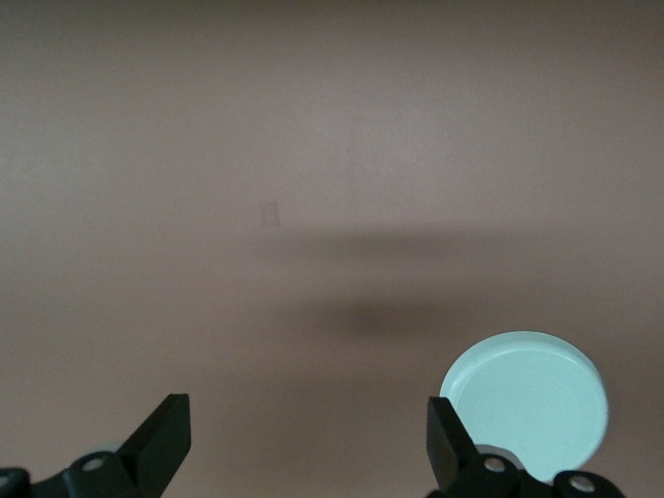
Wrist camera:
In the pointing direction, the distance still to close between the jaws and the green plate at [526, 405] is 0.260 meters.
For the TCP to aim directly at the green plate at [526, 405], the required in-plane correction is 0.218 meters right and 0.126 meters down.
